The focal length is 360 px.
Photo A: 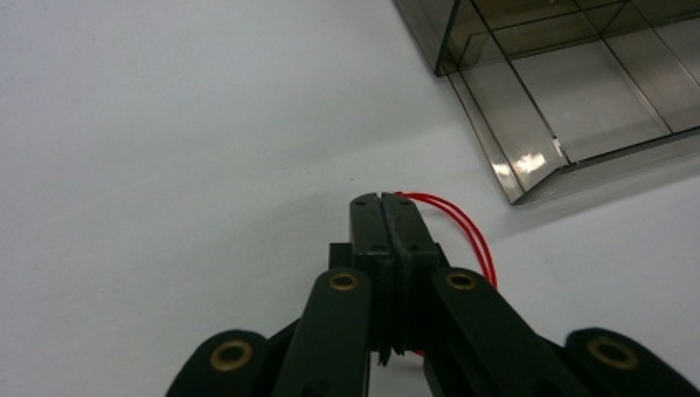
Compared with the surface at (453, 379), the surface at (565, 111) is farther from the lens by 0.087 m.
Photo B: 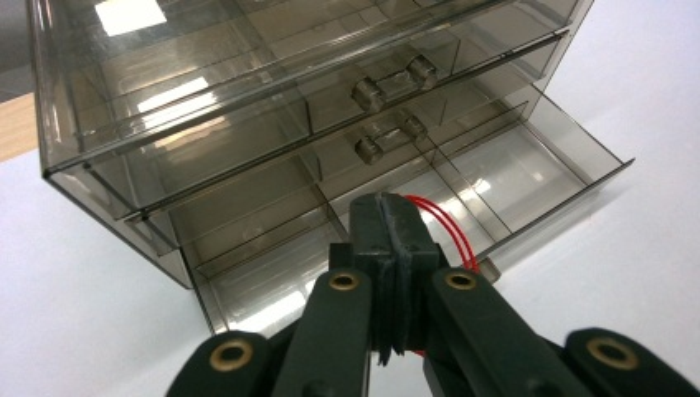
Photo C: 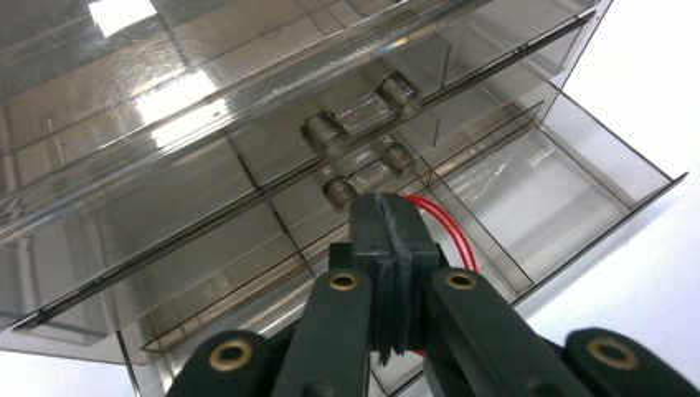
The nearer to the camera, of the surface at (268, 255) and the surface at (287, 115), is the surface at (287, 115).
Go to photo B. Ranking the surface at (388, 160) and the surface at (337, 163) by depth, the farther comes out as the surface at (388, 160).
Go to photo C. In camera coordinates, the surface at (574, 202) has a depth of 0.181 m.
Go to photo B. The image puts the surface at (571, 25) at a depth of 0.190 m.
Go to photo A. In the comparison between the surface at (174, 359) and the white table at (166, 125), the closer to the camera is the surface at (174, 359).
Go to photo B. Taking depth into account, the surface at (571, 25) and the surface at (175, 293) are 0.254 m apart.
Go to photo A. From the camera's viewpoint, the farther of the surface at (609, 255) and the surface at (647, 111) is the surface at (647, 111).
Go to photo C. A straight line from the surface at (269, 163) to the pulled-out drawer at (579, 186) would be 0.164 m long.
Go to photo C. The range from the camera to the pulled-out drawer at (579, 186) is 0.185 m.
